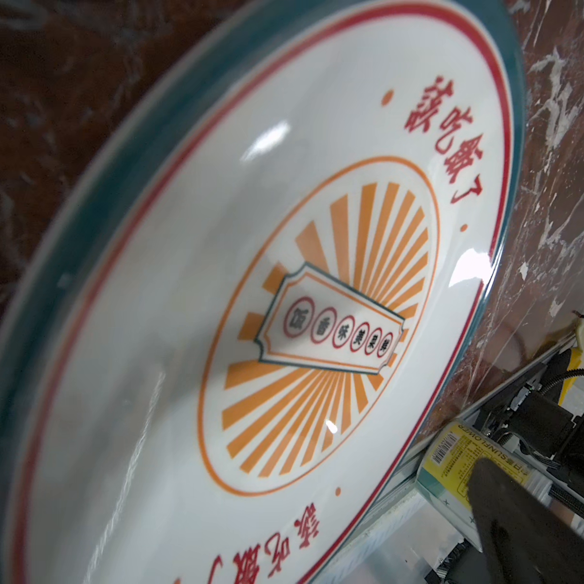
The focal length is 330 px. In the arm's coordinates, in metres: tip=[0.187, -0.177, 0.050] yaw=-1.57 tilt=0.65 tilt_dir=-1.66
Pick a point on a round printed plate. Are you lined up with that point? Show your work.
Round printed plate: at (230, 343)
Spot straight below the gripper: (251, 406)
Error right in the picture ≈ -0.004 m
Error up in the picture ≈ 0.028 m
Picture right, in the arm's axes = (cos(yaw), sin(yaw)) = (cos(-1.57), sin(-1.57)) = (0.001, -1.000)
Picture up, in the arm's axes = (-sin(yaw), cos(yaw)) = (1.000, 0.001)
Move = error right * picture right + error up * picture up = -0.004 * (0.001, -1.000) + 0.028 * (1.000, 0.001) = (0.028, 0.004) m
Goal = tip + move = (0.187, -0.177) + (0.028, 0.004) = (0.215, -0.173) m
Distance to move = sqrt(0.028^2 + 0.004^2) = 0.028 m
Lined up (within 0.02 m)? 0.028 >= 0.02, so no
